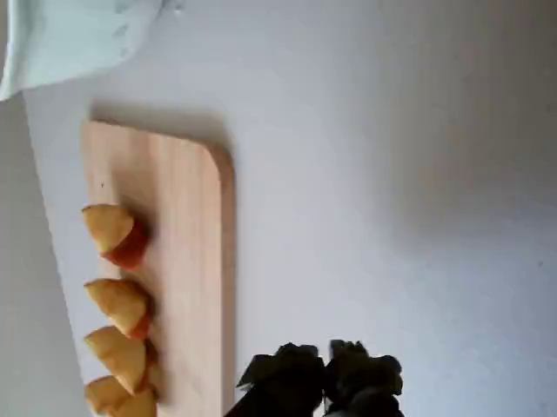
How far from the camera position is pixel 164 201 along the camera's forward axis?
0.458ft

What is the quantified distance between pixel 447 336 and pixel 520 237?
0.030 m

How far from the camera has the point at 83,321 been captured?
1.156 ft

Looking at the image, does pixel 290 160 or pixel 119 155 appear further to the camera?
pixel 119 155

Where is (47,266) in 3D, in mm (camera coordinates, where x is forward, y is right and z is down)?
(369, -251, 46)

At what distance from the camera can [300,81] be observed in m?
0.086

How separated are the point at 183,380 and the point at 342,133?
0.159 meters

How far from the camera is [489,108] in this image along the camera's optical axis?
0.197 ft

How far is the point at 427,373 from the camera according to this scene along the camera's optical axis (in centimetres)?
8.3

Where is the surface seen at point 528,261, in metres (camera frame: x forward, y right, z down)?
(0.062, 0.057, 0.007)

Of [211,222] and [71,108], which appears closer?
[211,222]

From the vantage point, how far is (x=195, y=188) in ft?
0.398

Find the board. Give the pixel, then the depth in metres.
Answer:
(188, 260), 0.138 metres

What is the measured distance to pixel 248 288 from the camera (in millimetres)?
126

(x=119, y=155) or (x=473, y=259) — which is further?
(x=119, y=155)

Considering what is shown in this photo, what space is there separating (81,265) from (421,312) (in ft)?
1.014

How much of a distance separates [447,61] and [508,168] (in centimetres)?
2.5

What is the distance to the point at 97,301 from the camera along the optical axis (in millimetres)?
167
